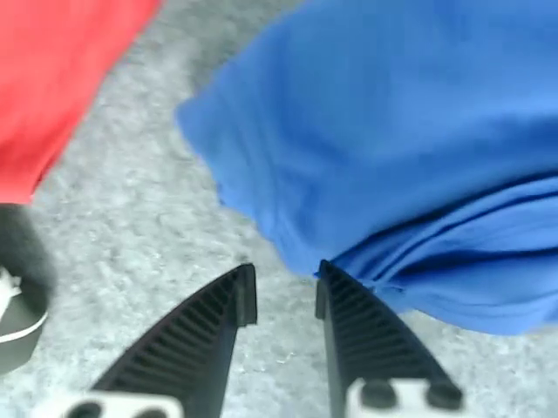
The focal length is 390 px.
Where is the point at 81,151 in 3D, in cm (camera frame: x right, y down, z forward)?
(-7.8, -2.3, 15.6)

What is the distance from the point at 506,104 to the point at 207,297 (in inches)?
4.78

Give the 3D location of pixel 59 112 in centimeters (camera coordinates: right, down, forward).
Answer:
(-7.8, -3.5, 14.2)

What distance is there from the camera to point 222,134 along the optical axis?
0.134m

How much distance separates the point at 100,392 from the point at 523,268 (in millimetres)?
141

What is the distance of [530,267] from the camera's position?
5.61 inches

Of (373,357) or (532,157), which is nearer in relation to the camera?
(373,357)

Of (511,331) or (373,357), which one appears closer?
(373,357)

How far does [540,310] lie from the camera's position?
0.148 m

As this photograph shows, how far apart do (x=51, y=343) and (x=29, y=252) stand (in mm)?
51

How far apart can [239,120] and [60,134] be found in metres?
0.066

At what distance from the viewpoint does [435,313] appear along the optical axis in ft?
0.470

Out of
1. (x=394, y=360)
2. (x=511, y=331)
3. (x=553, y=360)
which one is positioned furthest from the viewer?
(x=553, y=360)

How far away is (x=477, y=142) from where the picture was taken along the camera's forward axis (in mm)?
141

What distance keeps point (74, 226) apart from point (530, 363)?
9.26 inches

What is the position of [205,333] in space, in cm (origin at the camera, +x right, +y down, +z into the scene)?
(-1.8, 3.1, 9.8)

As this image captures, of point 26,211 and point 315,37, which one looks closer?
point 315,37

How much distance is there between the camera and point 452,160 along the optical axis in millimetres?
140

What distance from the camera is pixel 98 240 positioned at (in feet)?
0.564

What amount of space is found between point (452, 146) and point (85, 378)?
0.206 metres

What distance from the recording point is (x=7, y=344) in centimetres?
16.0

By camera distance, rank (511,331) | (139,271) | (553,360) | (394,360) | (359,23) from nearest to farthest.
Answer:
(394,360) < (359,23) < (511,331) < (139,271) < (553,360)

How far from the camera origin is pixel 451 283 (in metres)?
0.137
